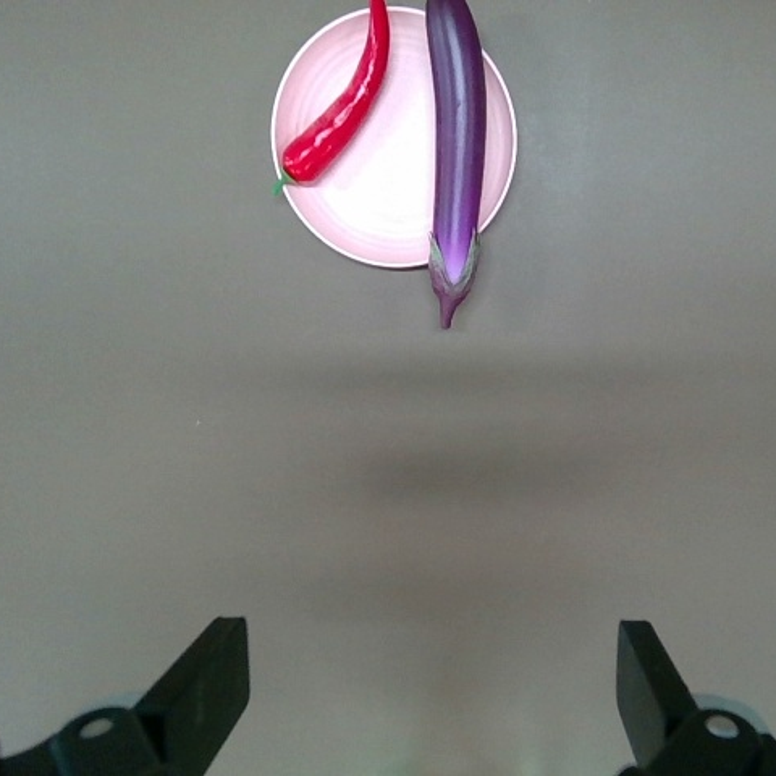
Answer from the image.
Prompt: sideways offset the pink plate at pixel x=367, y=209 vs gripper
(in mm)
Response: 81 millimeters left.

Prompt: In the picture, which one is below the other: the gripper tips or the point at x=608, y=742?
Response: The point at x=608, y=742.

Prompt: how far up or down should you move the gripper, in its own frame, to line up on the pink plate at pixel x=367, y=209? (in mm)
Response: 186 millimeters up.

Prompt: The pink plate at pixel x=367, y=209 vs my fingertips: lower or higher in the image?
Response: Higher.

